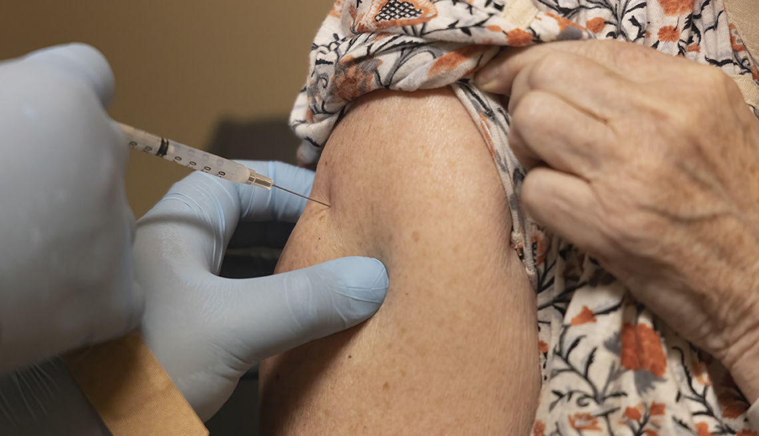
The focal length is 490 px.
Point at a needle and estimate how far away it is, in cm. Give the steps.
Position in the image: (301, 196)
Edge pixels: (271, 185), (329, 206)
Size in the image = √((329 − 271)² + (206 − 185)²) = 62 px
Actual size ≈ 2.4 cm
Depth = focal length × actual size / size in the image = 490 × 2.4 / 62 = 19.0 cm
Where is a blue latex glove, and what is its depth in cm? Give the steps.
Position in the image: (232, 307)
Edge pixels: (146, 293), (385, 271)
Size in the image = √((385 − 146)² + (293 − 271)²) = 240 px
Actual size ≈ 8.2 cm
Depth = focal length × actual size / size in the image = 490 × 8.2 / 240 = 16.7 cm
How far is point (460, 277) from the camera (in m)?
0.153
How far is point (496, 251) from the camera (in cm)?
15.5
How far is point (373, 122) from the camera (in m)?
0.175
